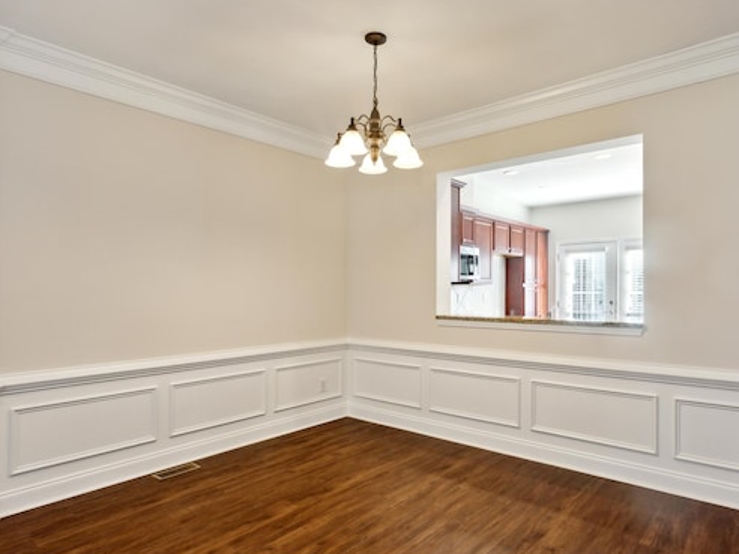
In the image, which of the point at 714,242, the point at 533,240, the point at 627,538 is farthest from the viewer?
the point at 533,240

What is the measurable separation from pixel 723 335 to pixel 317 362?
3330 mm

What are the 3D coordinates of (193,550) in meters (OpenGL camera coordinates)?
(-0.89, -1.40, -2.48)

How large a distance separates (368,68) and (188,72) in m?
1.24

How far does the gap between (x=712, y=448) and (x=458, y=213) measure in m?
3.02

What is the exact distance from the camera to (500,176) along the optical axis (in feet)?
20.7

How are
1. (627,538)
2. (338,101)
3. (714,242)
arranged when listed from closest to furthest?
(627,538)
(714,242)
(338,101)

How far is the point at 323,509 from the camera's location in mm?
2880

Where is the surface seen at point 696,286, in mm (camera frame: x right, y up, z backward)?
(2098, -58, -2901)

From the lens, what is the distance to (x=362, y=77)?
3368 mm

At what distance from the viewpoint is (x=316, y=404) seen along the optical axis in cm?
467

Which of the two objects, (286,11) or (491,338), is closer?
(286,11)

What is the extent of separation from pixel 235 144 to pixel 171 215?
830mm

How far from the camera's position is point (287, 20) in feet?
8.84

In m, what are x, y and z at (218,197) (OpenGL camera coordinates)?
(-1.20, 0.64, -3.99)

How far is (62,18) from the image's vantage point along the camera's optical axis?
2817 millimetres

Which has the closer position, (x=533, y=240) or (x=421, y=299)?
(x=421, y=299)

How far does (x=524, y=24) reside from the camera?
264 cm

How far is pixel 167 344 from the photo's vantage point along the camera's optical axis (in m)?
3.68

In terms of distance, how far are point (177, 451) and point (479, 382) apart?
243 centimetres

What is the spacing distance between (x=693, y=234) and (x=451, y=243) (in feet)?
7.06

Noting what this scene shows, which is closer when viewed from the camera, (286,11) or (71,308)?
(286,11)

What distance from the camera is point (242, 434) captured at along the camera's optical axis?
4082mm
